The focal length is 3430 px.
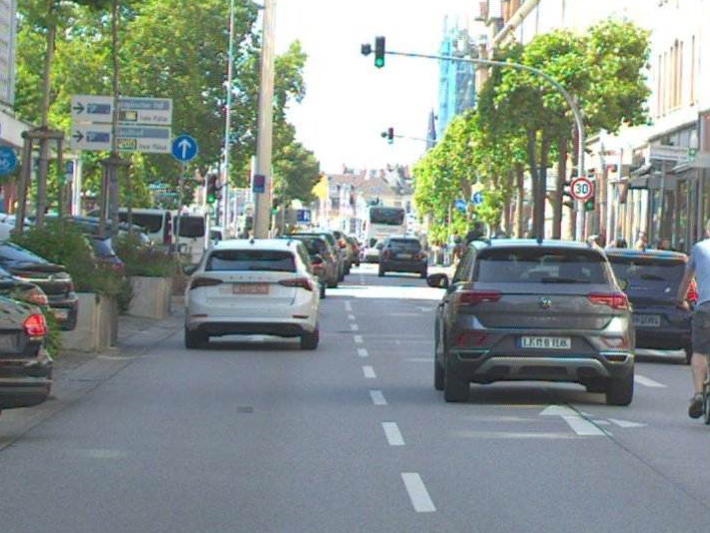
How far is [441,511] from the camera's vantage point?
19.6 m

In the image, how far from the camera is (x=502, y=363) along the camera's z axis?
103 ft

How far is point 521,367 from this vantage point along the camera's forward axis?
103ft

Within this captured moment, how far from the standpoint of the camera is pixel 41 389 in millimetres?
25662

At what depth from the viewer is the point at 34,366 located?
25779mm

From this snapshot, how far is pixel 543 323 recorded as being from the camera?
31.2 metres
